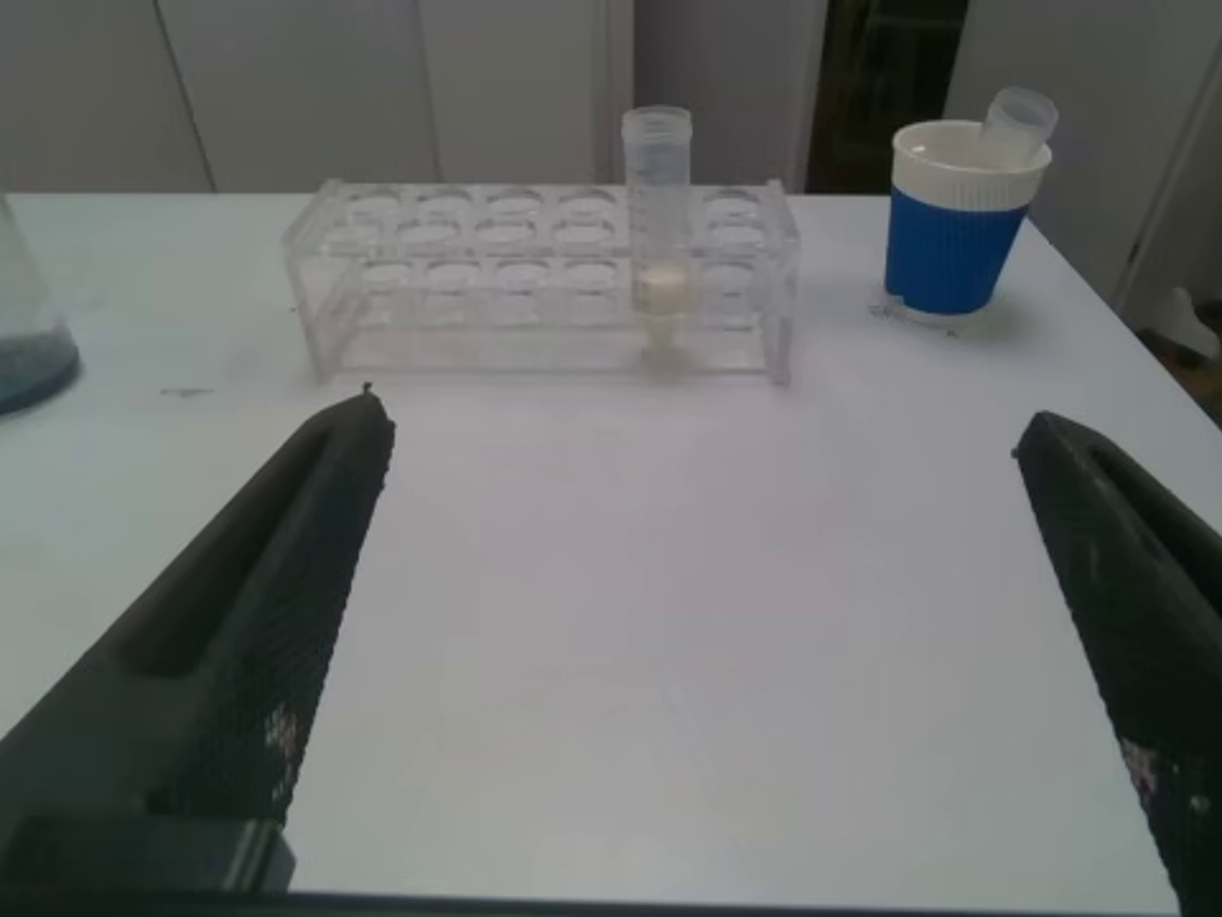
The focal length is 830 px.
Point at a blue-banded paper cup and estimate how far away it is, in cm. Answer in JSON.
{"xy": [961, 199], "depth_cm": 40.6}
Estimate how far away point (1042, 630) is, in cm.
29.4
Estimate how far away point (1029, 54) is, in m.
1.368
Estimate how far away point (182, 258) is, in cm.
52.6
